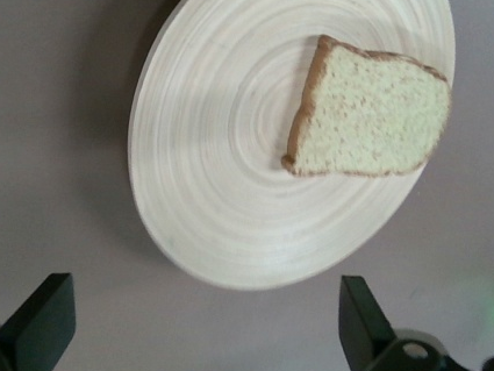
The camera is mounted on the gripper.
Robot, how far are your fingertips from the round wooden plate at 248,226?
A) 320 millimetres
B) 227 millimetres
C) 451 millimetres
B
Robot, how far are your fingertips from the bread at 372,115?
A) 90 millimetres
B) 465 millimetres
C) 156 millimetres
D) 269 millimetres
D
Robot, how far are your fingertips from the darker crust at 326,44?
A) 167 millimetres
B) 241 millimetres
B
